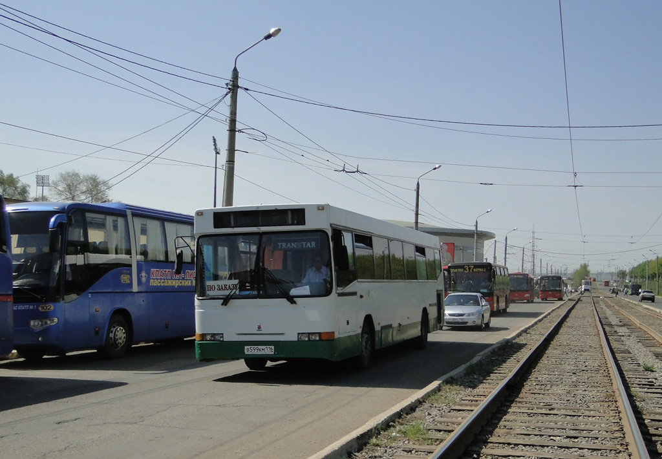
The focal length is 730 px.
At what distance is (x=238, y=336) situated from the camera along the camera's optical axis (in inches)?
466

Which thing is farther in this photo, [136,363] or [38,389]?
[136,363]

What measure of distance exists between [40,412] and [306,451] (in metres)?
3.99

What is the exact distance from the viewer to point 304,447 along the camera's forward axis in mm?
7012

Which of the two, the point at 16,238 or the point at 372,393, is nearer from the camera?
the point at 372,393

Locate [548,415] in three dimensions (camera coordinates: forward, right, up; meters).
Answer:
(8.93, 2.65, -2.26)

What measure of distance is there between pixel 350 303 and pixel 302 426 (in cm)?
447

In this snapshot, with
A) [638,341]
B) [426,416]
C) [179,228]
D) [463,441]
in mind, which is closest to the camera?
[463,441]

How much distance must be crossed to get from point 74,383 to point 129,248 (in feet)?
16.0

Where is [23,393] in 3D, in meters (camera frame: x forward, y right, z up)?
(10.70, -4.49, -2.39)

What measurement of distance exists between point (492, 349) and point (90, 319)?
29.8ft

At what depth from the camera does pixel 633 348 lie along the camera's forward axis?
20.0m

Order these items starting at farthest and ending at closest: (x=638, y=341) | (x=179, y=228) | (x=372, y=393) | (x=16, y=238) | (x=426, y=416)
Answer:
(x=638, y=341) > (x=179, y=228) > (x=16, y=238) > (x=372, y=393) > (x=426, y=416)

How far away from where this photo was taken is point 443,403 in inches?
380

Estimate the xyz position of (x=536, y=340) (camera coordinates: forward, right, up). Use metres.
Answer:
(21.31, 5.99, -3.22)

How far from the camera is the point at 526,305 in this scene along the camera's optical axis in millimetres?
64562

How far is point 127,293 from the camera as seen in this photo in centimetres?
1602

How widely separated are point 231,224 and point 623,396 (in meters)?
6.44

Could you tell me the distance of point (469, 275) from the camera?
135 feet

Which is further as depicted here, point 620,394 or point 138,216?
point 138,216

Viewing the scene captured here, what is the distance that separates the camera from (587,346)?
19906 millimetres

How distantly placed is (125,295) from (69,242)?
82.8 inches

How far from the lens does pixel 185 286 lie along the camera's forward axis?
1859cm
